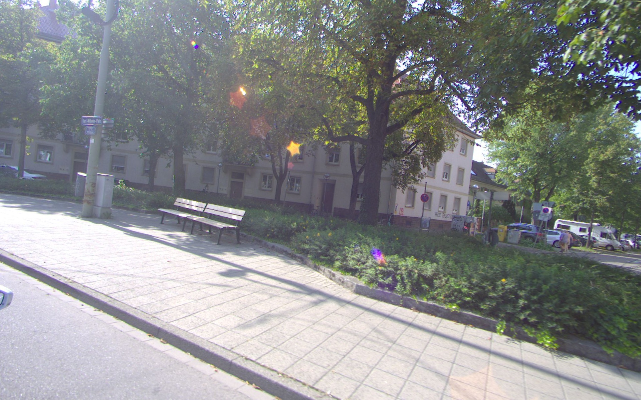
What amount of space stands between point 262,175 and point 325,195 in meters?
8.27

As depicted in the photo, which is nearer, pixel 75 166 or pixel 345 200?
pixel 345 200

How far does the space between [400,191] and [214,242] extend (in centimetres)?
2234

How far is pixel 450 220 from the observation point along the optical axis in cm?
3406

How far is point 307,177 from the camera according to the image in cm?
3209

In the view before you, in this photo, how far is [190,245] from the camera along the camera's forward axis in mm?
7610

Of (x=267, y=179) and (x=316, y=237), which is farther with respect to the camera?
(x=267, y=179)

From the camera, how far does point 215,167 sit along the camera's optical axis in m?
34.1

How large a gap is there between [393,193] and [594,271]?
866 inches

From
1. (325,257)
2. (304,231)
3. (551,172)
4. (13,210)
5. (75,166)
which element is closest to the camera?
(325,257)

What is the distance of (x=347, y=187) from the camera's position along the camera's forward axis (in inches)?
1201

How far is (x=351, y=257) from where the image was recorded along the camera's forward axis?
5.72 meters

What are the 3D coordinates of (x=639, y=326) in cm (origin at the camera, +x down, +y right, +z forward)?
(131, 365, 379)

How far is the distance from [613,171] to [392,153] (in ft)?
82.0

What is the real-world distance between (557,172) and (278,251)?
38908 millimetres

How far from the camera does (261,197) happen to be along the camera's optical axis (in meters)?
33.4

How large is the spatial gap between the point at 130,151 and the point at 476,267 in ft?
120

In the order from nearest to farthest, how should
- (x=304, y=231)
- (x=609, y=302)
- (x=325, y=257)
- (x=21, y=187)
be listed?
1. (x=609, y=302)
2. (x=325, y=257)
3. (x=304, y=231)
4. (x=21, y=187)

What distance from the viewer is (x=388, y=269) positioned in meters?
5.12

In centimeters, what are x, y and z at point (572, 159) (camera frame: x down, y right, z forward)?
(-560, 2926, 3853)

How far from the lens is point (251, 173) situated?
33.6m

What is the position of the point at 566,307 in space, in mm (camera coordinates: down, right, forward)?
(1146, 2949, 3967)
